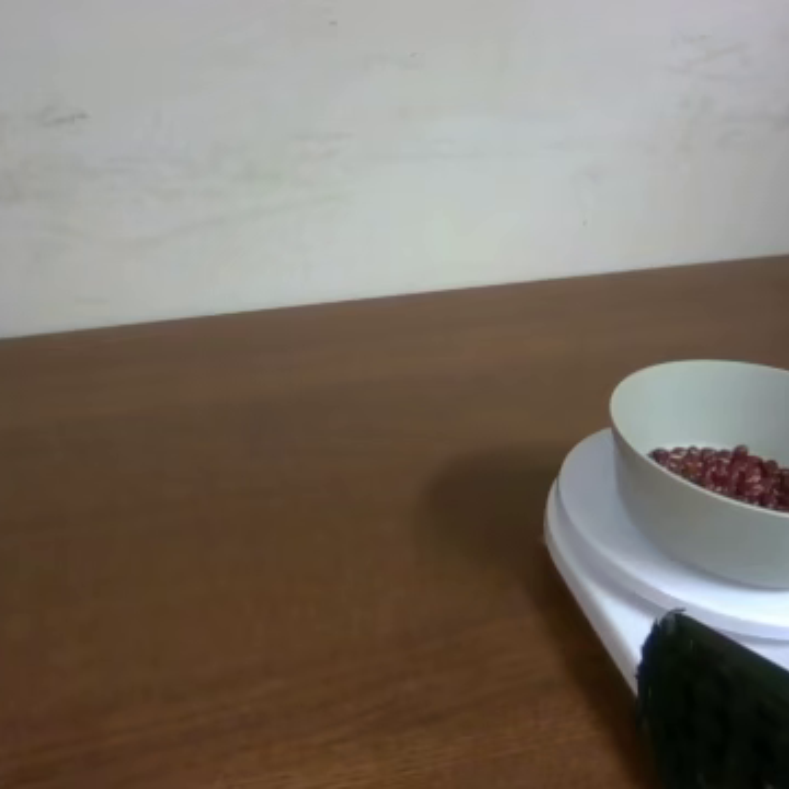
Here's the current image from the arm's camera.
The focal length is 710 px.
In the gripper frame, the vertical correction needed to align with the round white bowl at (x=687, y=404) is 8.4cm down.
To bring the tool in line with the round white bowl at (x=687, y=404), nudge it right.
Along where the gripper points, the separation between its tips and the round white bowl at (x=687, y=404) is 24.0cm.
